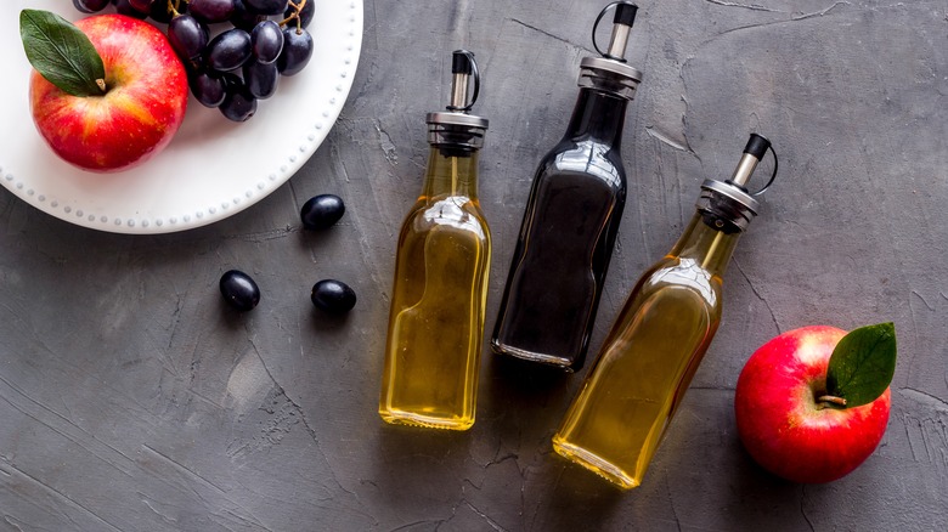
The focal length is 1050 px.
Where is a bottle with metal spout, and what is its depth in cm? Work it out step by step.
Position in the image: (441, 276)
Edge pixels: (423, 425), (463, 50)
Apparent size = √((463 - 423)² + (425 - 50)²) = 377 px
Real size ≈ 20.0 cm
Distance from the camera = focal length · real size / apparent size = 1050 · 20.0 / 377 = 55.7 cm
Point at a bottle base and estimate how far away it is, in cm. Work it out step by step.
Position in the image: (424, 420)
Edge pixels: (378, 413), (473, 424)
Apparent size = √((473 - 378)² + (424 - 413)²) = 96 px
Real size ≈ 5.1 cm
Distance from the camera = focal length · real size / apparent size = 1050 · 5.1 / 96 = 55.8 cm
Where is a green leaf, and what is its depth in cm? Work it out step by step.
Position in the image: (62, 52)
Edge pixels: (21, 11), (101, 94)
Apparent size = √((101 - 21)² + (94 - 11)²) = 115 px
Real size ≈ 5.6 cm
Distance from the camera = focal length · real size / apparent size = 1050 · 5.6 / 115 = 51.1 cm
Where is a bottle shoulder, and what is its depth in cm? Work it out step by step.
Position in the image: (583, 163)
Edge pixels: (541, 159), (624, 167)
Apparent size = √((624 - 541)² + (167 - 159)²) = 83 px
Real size ≈ 4.3 cm
Distance from the camera = focal length · real size / apparent size = 1050 · 4.3 / 83 = 54.4 cm
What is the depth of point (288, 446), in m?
0.586
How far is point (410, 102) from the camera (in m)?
0.589
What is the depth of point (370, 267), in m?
0.590
